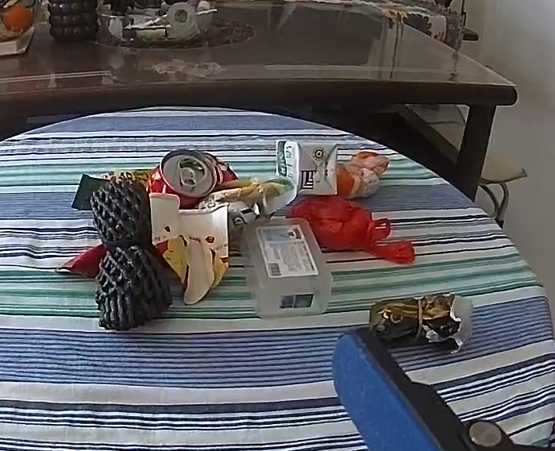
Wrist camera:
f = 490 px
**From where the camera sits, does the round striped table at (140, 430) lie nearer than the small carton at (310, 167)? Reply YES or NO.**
YES

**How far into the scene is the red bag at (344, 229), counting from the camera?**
About 43.8cm

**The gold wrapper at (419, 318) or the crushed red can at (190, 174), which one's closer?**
The gold wrapper

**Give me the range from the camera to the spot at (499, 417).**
About 31.3cm

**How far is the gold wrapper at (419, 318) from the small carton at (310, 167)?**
About 16.3cm

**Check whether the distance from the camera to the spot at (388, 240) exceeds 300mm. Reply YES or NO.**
YES

